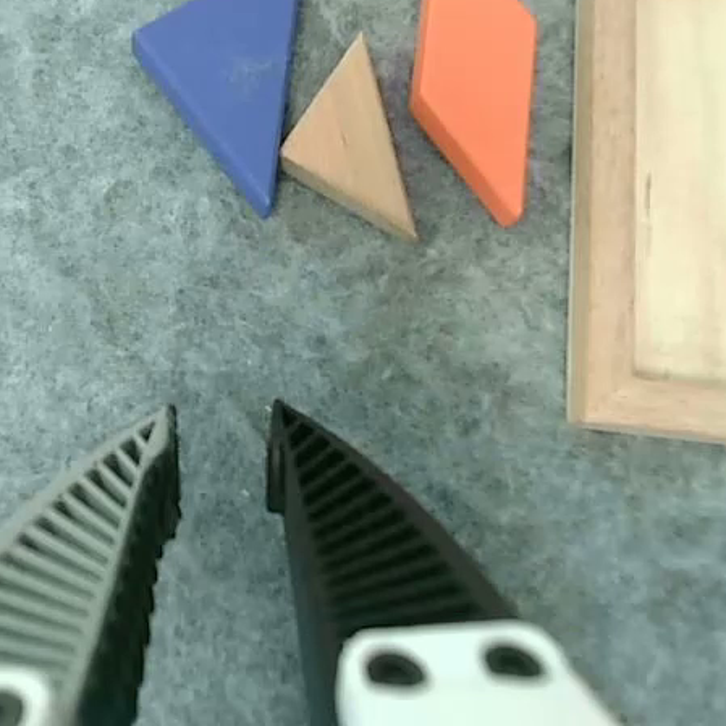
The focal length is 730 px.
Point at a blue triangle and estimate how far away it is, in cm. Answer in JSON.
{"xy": [235, 63], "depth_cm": 15.8}
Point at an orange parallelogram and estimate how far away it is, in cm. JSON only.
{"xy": [474, 70], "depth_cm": 15.6}
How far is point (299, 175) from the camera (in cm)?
15.8
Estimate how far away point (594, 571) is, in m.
0.146
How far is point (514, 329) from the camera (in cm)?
15.7
